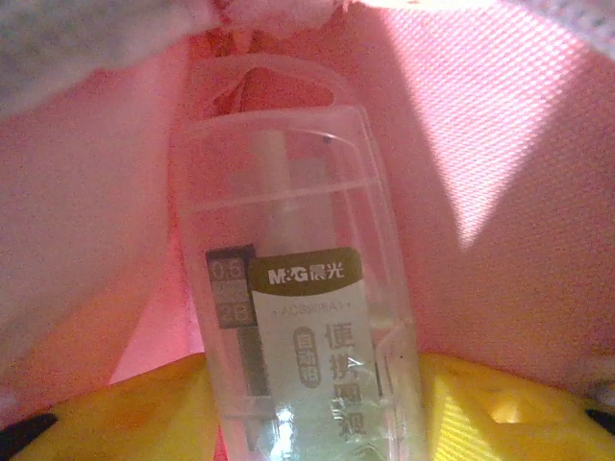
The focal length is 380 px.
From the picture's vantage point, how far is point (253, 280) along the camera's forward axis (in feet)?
0.258

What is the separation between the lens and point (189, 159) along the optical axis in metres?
0.089

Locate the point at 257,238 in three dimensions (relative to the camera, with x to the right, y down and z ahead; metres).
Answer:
(-0.010, 0.001, 0.079)

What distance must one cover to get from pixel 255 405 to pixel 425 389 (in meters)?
0.037

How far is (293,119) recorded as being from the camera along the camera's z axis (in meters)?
0.082

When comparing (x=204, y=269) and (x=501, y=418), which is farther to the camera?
(x=204, y=269)

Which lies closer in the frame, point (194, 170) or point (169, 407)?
point (169, 407)

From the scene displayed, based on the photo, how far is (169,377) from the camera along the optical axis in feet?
0.255

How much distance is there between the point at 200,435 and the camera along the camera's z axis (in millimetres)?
79

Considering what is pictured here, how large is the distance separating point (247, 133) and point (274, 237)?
2.4 cm

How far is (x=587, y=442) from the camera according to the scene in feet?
0.183

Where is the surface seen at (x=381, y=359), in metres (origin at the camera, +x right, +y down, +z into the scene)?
(0.016, 0.027, 0.083)

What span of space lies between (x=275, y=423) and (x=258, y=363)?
0.013 meters

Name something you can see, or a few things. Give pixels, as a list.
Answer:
- clear plastic stationery case (289, 289)

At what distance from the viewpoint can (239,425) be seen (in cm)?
8.1

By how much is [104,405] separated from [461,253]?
0.074 metres

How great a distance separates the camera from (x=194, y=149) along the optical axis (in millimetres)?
88
